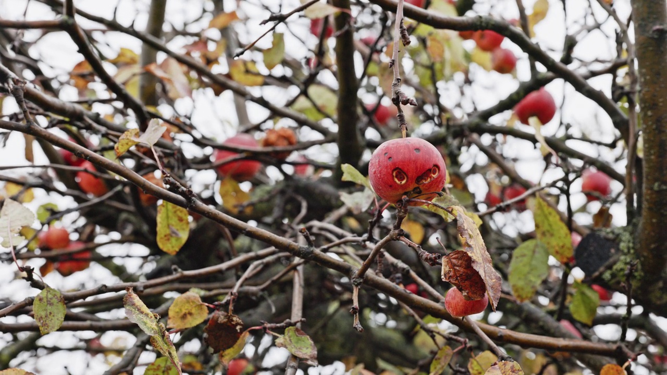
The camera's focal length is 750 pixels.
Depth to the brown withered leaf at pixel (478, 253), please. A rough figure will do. approx. 53 cm
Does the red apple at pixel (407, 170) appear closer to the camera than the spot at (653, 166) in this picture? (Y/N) Y
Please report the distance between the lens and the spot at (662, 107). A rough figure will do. approx. 80 cm
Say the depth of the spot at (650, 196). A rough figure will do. approx. 82 cm
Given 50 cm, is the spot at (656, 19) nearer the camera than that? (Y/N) N
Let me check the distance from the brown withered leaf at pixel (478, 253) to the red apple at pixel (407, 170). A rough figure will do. approx. 8 cm
